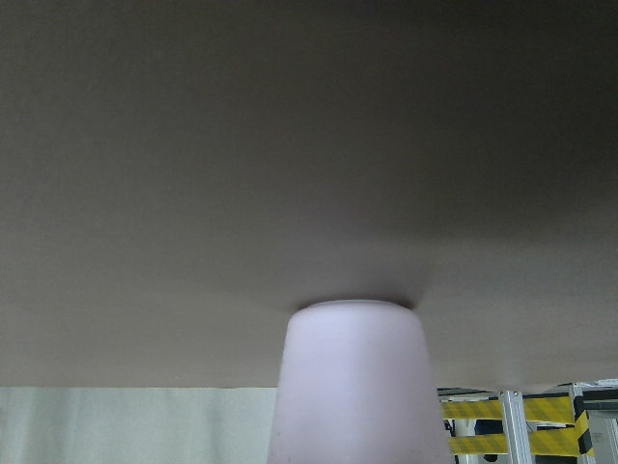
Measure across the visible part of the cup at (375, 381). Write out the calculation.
Physical span: about 6.0 cm
Edge pixels: (279, 381), (433, 381)
Apparent span = 433 - 279 = 154 px
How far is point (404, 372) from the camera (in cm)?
16.4
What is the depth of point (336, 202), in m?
0.10
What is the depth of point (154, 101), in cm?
6.5
